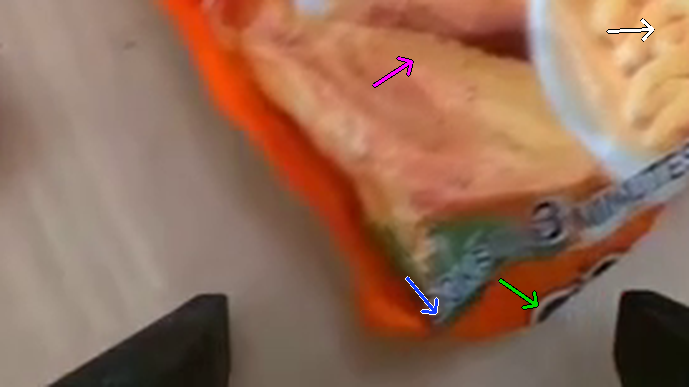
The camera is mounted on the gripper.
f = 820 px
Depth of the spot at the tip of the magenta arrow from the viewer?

From where the picture was taken, the spot at the tip of the magenta arrow is about 8.6 cm away.

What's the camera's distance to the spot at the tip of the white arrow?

The range from the camera to the spot at the tip of the white arrow is 8.8 cm.

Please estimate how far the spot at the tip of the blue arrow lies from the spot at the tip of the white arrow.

The Euclidean distance from the spot at the tip of the blue arrow to the spot at the tip of the white arrow measures 3.9 cm.

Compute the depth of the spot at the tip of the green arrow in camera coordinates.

In this image, the depth of the spot at the tip of the green arrow is roughly 9.6 cm.

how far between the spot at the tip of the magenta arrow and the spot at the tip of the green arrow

The estimated distance from the spot at the tip of the green arrow to the spot at the tip of the magenta arrow is 3.3 cm.

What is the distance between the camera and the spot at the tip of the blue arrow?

The distance from the camera to the spot at the tip of the blue arrow comes out to 8.7 cm.

